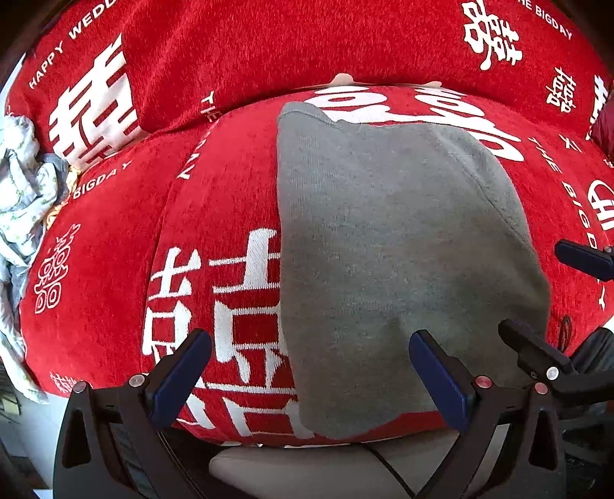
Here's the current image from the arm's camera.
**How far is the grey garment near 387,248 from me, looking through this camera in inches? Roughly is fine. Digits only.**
5

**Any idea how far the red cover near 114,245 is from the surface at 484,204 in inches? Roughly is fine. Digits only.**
17

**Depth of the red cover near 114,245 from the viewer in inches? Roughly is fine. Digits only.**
10

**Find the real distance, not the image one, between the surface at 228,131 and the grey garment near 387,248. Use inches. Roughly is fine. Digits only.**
13

